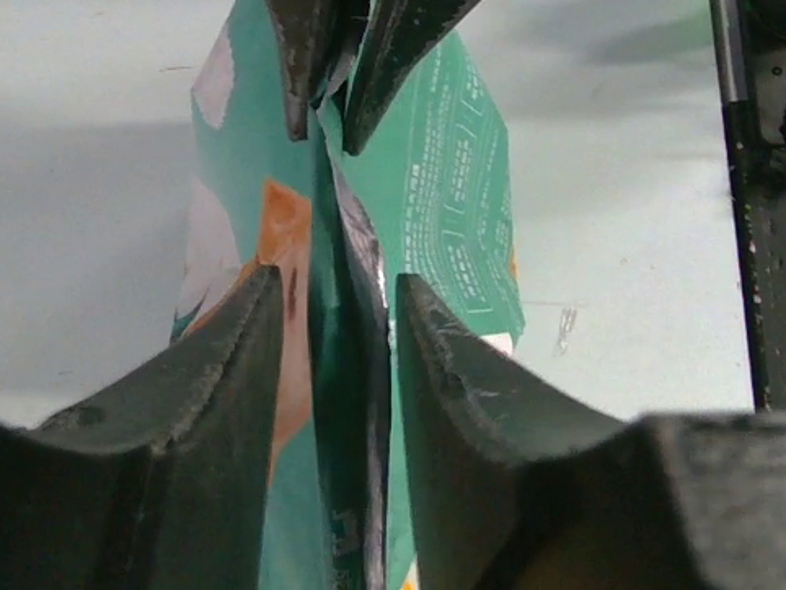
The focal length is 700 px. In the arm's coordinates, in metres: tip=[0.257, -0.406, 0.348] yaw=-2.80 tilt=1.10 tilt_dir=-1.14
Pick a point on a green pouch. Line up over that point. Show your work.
Green pouch: at (416, 222)
Where the gripper would land: (330, 283)
Offset right in the picture: about 0.013 m
Offset up in the picture: about 0.027 m
Picture right, in the arm's axes = (cos(yaw), sin(yaw)) = (cos(-2.80), sin(-2.80)) = (-0.942, -0.335)
Picture up, in the arm's axes = (-sin(yaw), cos(yaw)) = (0.335, -0.942)
Move = offset right * picture right + offset up * picture up = 0.013 * (-0.942, -0.335) + 0.027 * (0.335, -0.942) = (-0.003, -0.030) m
Goal = tip + move = (0.257, -0.406) + (-0.003, -0.030) = (0.254, -0.436) m
Length of the move = sqrt((-0.003)^2 + (-0.030)^2) = 0.030 m
Lined up already (within 0.02 m)? 0.030 >= 0.02, so no
